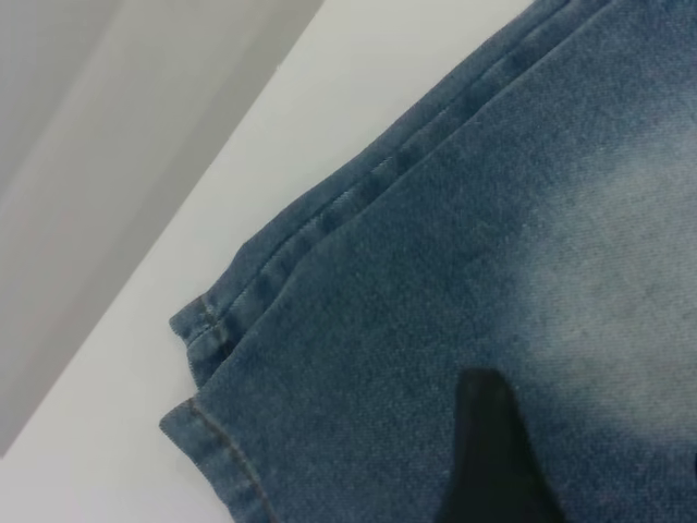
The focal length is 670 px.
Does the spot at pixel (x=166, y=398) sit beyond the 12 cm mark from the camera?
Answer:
Yep
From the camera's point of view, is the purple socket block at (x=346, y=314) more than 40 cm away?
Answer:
Purple socket block not visible
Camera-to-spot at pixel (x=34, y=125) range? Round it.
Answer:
30 cm
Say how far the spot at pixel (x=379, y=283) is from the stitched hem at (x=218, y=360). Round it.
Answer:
7 cm
